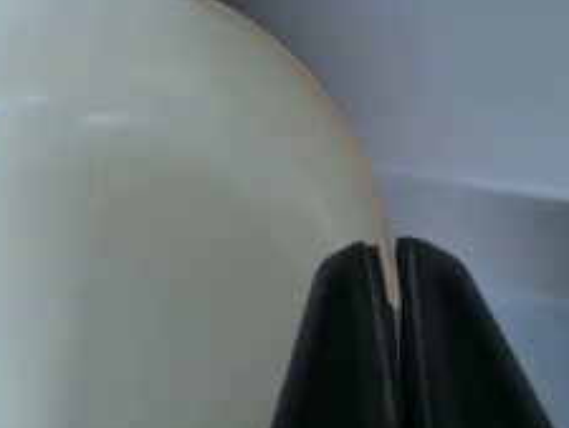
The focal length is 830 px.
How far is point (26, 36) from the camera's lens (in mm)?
172

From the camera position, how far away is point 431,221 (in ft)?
2.73

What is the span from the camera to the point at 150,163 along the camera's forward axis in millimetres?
173

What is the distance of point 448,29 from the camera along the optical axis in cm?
57.4

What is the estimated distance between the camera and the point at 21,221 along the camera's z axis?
0.18 m

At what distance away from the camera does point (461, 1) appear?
578 mm

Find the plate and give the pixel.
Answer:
[3, 363]

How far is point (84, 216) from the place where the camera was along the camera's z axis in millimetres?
178
